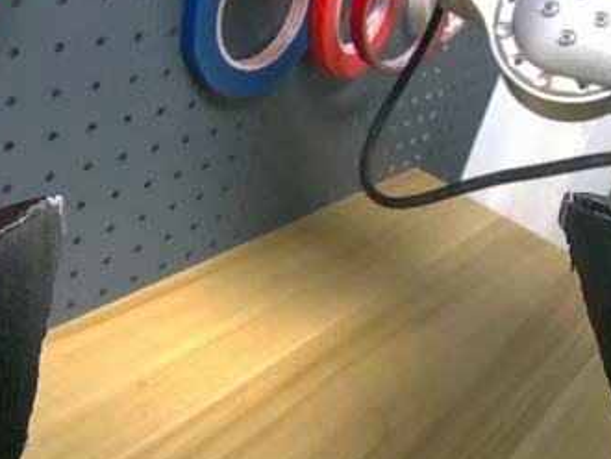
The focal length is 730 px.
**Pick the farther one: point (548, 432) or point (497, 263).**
Point (497, 263)

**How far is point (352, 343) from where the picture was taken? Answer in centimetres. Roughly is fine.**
50 cm

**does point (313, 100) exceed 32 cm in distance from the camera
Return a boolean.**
True

